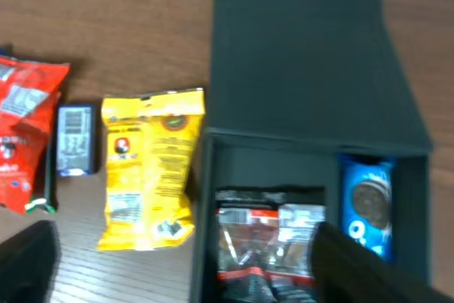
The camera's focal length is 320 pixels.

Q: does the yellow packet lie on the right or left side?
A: left
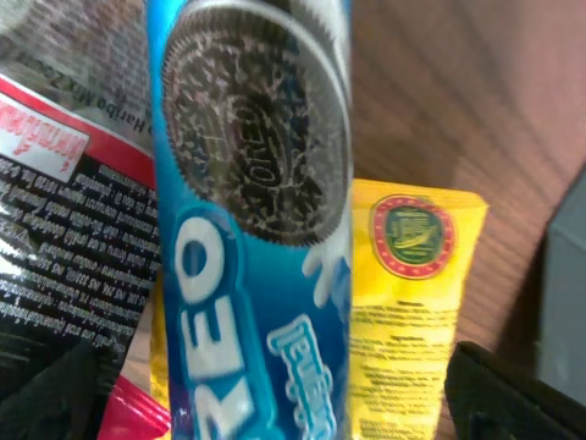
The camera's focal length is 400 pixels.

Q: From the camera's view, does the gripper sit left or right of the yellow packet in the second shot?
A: left
